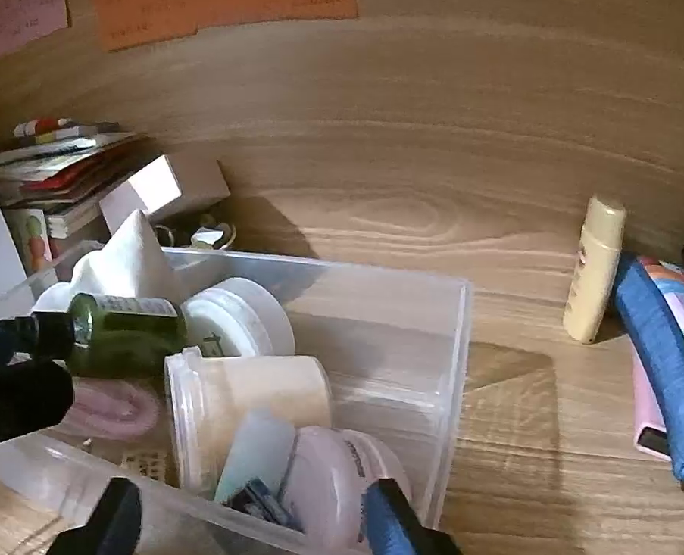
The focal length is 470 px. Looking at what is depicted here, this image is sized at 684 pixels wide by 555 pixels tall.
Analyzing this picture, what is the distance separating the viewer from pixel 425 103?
12.35 inches

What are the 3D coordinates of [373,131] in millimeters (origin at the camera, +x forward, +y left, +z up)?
(331, -26, 107)

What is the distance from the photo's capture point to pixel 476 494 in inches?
8.00

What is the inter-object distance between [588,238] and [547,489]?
0.551 feet

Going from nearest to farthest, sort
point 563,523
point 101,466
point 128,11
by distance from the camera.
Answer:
point 101,466 < point 563,523 < point 128,11

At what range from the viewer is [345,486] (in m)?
0.135

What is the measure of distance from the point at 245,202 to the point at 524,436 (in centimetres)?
27.0

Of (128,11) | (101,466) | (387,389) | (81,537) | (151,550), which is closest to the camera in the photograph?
(81,537)

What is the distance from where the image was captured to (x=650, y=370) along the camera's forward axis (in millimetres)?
226

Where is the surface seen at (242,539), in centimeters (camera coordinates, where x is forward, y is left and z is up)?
(12.1, 2.8, -7.7)

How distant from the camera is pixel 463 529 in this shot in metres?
0.186

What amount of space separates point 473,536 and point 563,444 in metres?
0.083

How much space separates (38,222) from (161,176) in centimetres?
10.0

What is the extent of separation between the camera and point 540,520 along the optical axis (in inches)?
7.39

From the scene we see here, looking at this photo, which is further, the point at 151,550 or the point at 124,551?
the point at 151,550

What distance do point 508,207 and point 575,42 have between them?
13.8 cm

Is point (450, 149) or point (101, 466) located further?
point (450, 149)

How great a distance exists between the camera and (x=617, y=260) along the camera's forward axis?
10.86 inches

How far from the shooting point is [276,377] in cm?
19.1

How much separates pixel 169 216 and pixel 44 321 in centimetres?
16.8

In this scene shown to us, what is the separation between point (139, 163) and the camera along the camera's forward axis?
0.366 m

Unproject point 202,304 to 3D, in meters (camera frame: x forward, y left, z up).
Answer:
(0.234, 0.071, -0.013)

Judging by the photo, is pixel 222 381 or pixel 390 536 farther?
pixel 222 381
